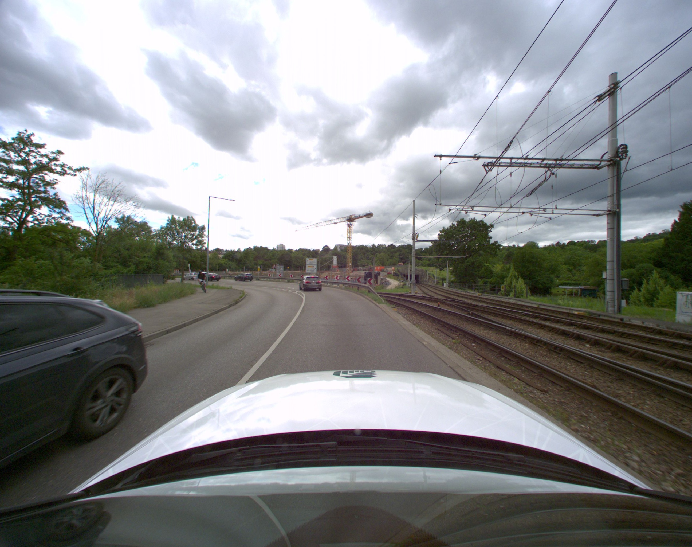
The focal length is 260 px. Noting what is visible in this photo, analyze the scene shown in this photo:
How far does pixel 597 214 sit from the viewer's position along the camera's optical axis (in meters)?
12.6

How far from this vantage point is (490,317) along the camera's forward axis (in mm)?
10096

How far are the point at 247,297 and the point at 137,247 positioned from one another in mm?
11860

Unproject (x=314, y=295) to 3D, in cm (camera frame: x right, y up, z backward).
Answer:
(-294, -188, -2124)

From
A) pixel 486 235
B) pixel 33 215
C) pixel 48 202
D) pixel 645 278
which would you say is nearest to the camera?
pixel 33 215

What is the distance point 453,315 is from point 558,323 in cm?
376

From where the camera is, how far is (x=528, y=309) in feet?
51.4

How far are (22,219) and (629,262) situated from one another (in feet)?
285

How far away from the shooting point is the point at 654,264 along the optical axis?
52.1 meters

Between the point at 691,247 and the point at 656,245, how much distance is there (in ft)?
64.9

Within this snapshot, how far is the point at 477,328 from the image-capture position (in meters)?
8.62

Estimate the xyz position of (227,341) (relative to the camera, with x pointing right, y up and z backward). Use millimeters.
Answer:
(-3170, -1748, -6624)

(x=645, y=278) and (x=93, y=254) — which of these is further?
(x=645, y=278)

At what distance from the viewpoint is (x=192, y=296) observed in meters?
18.6

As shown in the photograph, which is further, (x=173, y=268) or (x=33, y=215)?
(x=173, y=268)

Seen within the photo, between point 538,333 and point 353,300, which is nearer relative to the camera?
point 538,333

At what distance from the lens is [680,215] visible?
49.9 metres

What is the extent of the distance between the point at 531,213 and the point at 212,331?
1440cm

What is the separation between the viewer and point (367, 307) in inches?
523

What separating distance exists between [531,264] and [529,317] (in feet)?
233

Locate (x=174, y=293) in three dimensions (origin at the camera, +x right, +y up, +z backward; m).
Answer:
(-10.55, -1.27, -15.48)

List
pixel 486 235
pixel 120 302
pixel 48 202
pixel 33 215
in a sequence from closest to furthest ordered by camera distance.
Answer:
pixel 120 302
pixel 33 215
pixel 48 202
pixel 486 235

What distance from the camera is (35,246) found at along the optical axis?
19628 millimetres
